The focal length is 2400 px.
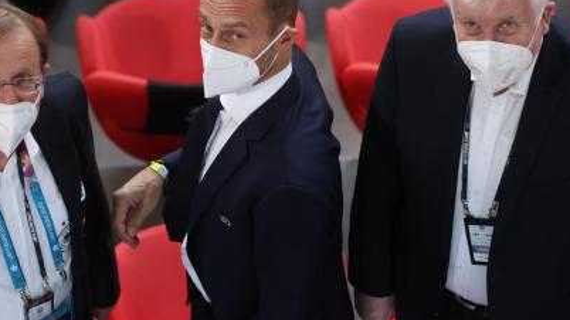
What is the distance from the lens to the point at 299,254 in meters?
4.39

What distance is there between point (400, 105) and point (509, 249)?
1.22ft

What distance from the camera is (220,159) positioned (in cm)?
458

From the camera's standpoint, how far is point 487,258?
4963 mm

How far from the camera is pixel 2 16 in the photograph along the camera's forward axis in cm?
451

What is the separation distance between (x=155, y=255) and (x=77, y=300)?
1.12 meters

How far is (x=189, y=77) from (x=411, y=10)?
2.78 feet

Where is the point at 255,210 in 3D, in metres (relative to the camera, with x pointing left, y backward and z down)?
(0.05, -4.41, 0.09)

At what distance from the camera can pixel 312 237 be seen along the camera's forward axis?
4.40m

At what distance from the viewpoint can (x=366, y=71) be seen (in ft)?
25.2

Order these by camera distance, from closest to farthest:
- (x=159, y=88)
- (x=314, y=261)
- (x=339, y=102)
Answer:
1. (x=314, y=261)
2. (x=159, y=88)
3. (x=339, y=102)

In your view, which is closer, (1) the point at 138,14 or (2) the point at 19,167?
(2) the point at 19,167

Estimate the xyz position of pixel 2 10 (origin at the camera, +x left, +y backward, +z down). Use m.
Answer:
(0.54, -4.55, -0.28)

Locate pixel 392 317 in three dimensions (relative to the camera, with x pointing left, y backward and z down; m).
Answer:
(-0.25, -5.65, 0.37)

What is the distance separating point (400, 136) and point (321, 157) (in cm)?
49

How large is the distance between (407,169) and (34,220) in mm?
773

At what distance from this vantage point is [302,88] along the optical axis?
472cm

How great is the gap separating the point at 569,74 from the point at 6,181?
113cm

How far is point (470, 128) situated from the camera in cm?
485

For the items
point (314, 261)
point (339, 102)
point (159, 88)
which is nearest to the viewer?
point (314, 261)

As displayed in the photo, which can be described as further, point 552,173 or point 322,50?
point 322,50

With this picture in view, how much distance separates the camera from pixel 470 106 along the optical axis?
4860 millimetres

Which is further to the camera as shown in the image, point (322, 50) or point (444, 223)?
point (322, 50)
